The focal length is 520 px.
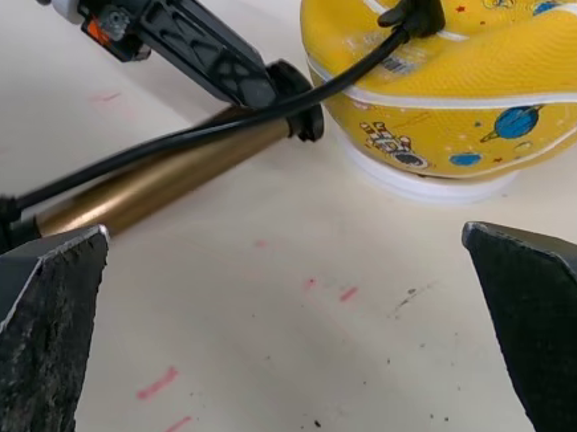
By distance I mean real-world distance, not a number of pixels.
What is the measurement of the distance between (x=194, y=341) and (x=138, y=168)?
90mm

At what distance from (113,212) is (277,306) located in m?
0.09

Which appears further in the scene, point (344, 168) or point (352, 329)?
point (344, 168)

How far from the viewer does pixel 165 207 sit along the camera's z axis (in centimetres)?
27.0

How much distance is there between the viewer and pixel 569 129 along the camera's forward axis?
0.798 feet

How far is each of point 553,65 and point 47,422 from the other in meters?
0.23

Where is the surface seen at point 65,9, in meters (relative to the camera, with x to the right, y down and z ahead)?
(-0.103, -0.096, 0.231)

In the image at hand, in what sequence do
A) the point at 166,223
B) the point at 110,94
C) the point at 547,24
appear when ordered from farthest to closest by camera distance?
the point at 110,94 > the point at 166,223 > the point at 547,24

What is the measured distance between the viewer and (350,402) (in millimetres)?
215

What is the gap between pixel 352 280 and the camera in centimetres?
25.7

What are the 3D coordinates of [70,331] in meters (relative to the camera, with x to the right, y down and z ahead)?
(-0.034, 0.018, 0.079)

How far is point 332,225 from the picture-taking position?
0.920 ft

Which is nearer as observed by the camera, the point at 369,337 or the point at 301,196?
the point at 369,337

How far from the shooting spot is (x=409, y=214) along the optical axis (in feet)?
0.95

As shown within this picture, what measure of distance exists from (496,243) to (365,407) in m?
0.14

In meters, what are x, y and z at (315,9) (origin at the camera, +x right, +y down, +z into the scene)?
(0.014, -0.110, 0.278)

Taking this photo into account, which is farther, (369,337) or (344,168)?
(344,168)

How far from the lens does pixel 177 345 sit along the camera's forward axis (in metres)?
0.23

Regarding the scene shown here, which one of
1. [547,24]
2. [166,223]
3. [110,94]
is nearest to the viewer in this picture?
[547,24]

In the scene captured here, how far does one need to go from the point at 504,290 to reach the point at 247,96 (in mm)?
176

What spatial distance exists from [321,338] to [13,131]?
24.0 cm

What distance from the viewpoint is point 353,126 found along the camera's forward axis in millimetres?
274

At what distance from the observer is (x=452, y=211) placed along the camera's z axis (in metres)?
0.29
